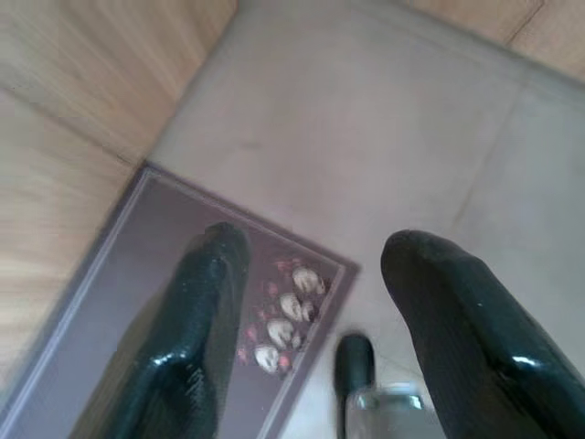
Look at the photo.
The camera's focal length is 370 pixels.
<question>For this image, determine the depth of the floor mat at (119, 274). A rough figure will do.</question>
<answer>68 cm</answer>
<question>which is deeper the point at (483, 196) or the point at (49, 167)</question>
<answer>The point at (483, 196)</answer>
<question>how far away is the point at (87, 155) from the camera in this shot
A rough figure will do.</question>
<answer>57 cm</answer>
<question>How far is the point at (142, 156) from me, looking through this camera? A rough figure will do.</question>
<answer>72 cm</answer>
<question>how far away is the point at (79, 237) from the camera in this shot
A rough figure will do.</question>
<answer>65 cm</answer>
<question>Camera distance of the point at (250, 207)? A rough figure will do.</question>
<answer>70 cm</answer>
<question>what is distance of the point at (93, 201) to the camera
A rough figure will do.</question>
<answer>64 cm</answer>
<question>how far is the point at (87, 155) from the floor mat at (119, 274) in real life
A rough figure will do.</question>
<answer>23 cm</answer>
